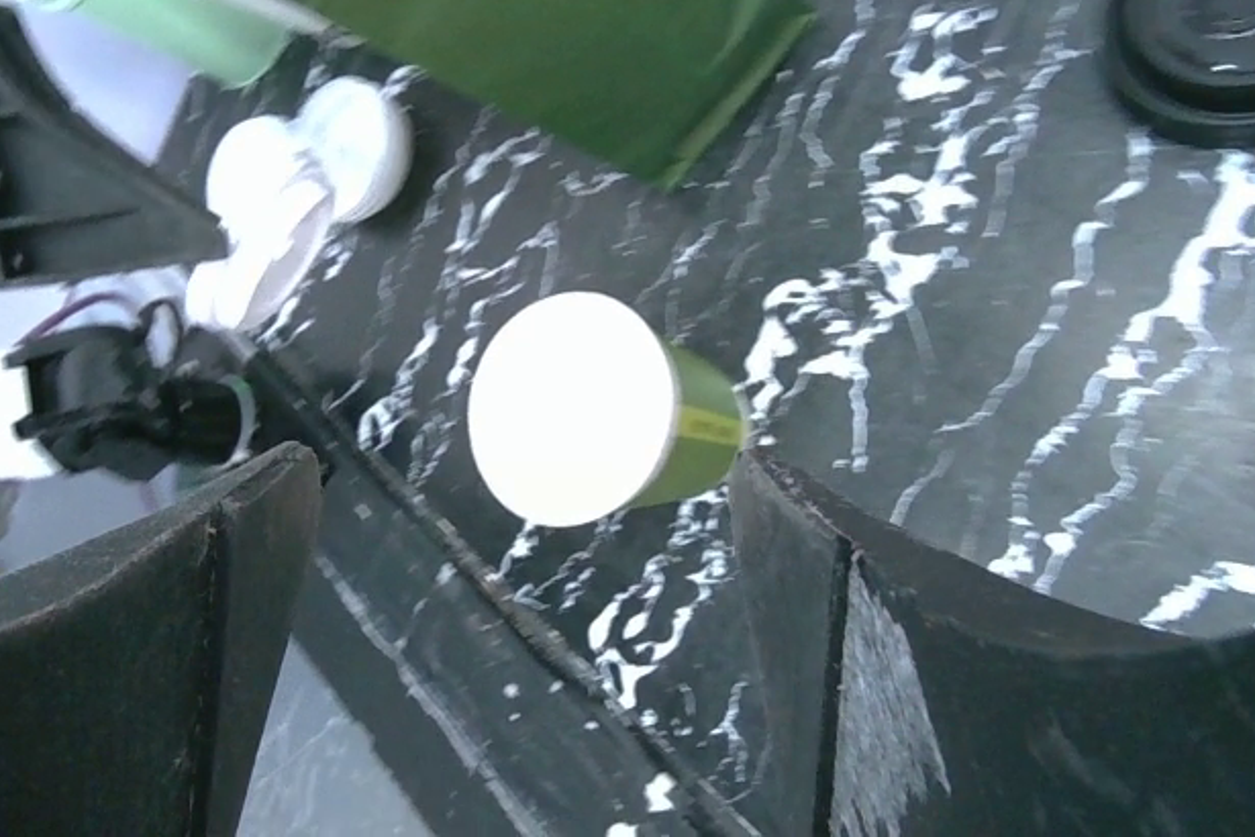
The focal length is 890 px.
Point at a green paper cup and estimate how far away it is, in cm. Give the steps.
Position in the image: (609, 427)
Edge pixels: (573, 293), (627, 507)
Size in pixels = sqrt((627 - 573)^2 + (507 - 293)^2) = 221 px
Real size ≈ 8.4 cm
Depth = focal length * real size / size in pixels = 890 * 8.4 / 221 = 33.8 cm
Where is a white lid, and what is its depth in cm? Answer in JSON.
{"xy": [349, 121], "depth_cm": 56.8}
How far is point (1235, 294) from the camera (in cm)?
31.0
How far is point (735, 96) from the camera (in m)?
0.425
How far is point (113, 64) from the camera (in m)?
0.723
